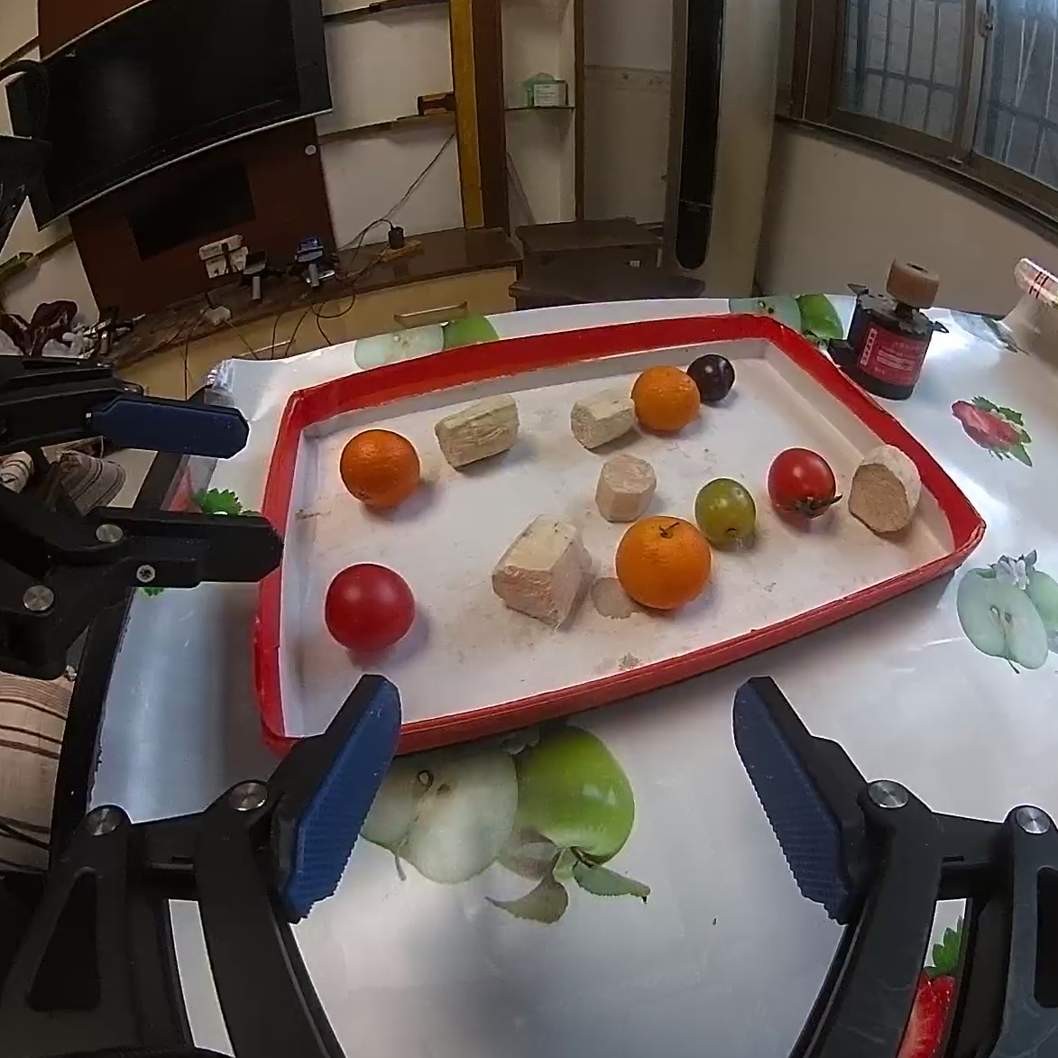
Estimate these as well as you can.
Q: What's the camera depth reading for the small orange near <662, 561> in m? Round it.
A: 0.19 m
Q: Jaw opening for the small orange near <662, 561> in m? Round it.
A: 0.03 m
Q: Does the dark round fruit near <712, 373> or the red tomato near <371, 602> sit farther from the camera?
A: the dark round fruit
